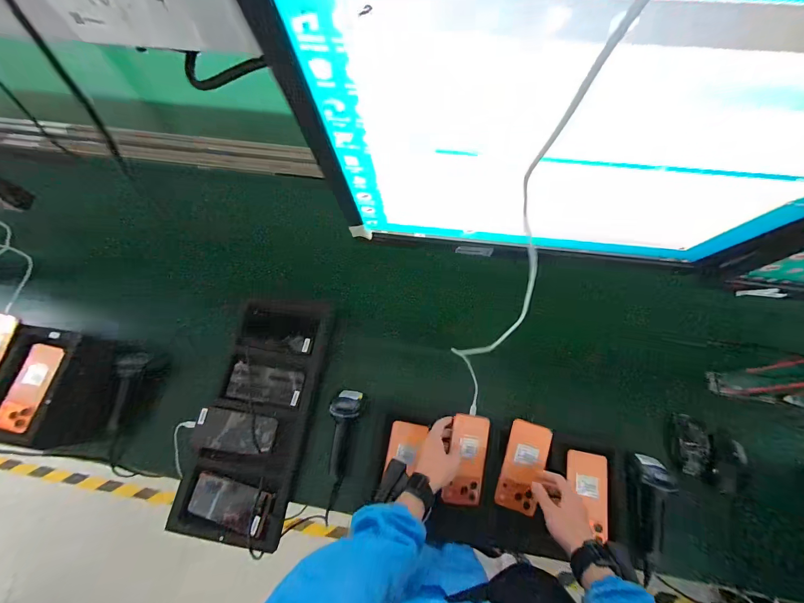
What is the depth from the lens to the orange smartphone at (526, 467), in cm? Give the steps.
Edge pixels: (534, 423), (512, 510)
Physical span across the view ≈ 17.2 cm
Apparent span = √((534 - 512)² + (510 - 423)²) = 90 px
Focal length ≈ 340 px
Distance from the camera = focal length · physical span / apparent span = 340 · 17.2 / 90 = 65.0 cm
